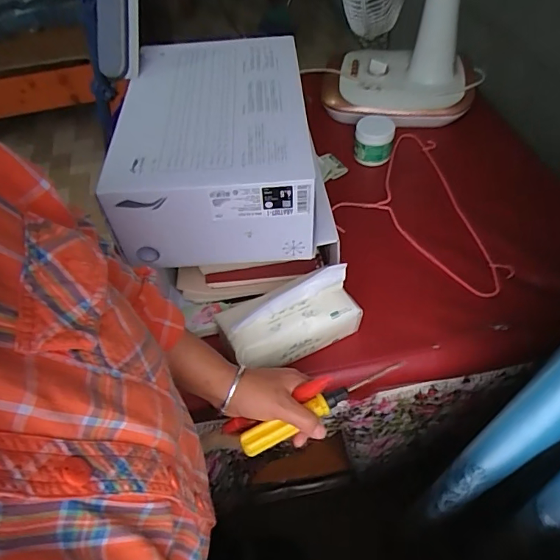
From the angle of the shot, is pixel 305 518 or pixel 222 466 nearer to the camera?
pixel 222 466

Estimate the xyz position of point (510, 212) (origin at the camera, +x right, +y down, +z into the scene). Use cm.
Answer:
(39.3, -11.5, 75.6)

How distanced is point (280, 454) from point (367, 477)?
25.5 cm

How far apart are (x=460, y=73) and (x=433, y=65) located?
0.060 metres

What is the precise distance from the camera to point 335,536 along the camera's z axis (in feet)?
3.604

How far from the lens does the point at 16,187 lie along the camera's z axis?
0.840 feet

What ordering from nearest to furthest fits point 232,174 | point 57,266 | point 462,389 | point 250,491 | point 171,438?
point 57,266 → point 171,438 → point 232,174 → point 462,389 → point 250,491

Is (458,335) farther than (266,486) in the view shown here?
No

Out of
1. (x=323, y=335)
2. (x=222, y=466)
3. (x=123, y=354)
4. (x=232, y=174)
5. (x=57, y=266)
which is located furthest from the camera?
(x=222, y=466)

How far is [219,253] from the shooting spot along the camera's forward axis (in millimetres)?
530

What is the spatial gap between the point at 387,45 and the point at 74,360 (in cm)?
107.4

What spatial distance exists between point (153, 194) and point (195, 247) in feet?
0.287

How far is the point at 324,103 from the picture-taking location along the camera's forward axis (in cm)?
95.9

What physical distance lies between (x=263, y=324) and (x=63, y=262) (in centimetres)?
33.7

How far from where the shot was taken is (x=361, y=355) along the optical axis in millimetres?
611

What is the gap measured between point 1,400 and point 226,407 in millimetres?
273

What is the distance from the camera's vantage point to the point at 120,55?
24.36 inches

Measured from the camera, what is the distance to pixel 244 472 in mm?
995

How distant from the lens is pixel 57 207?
10.80 inches

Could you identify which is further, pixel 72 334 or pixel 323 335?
pixel 323 335

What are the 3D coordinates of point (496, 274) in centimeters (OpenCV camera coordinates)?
(32.7, -0.9, 67.1)

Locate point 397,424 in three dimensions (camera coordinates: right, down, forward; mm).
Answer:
(202, 250, 769)

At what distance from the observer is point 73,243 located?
252mm
